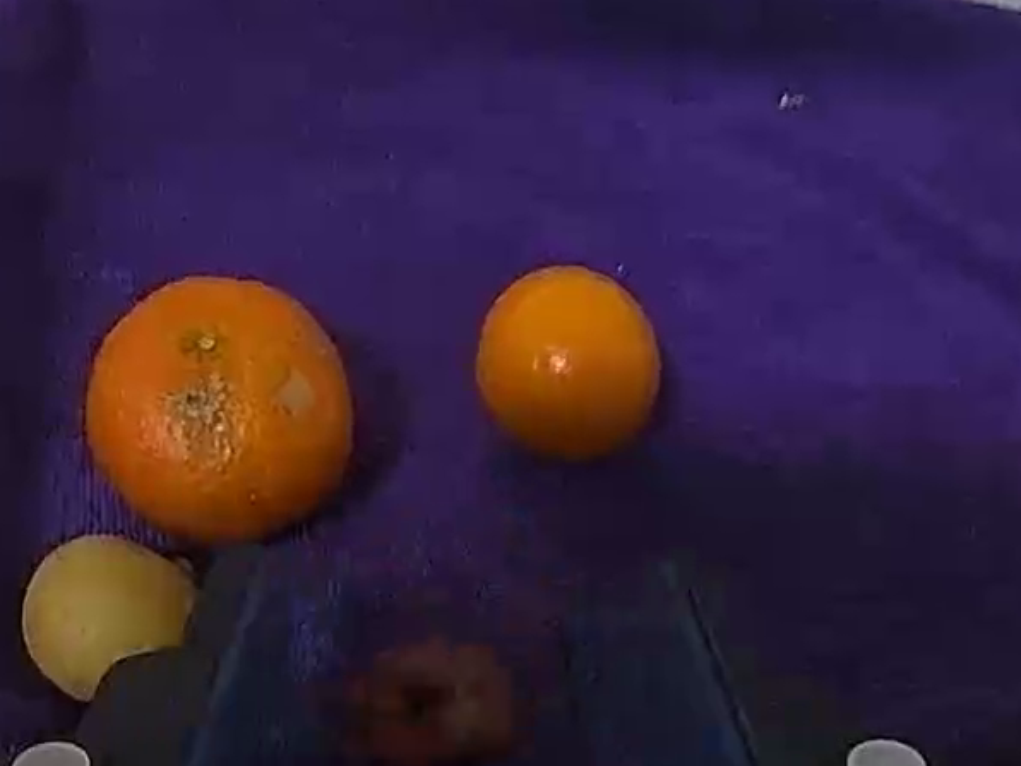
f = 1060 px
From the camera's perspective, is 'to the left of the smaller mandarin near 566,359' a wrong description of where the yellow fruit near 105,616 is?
No
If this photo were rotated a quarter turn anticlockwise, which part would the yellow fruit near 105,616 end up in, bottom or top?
Bottom
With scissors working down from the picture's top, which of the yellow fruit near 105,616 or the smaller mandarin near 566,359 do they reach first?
The smaller mandarin
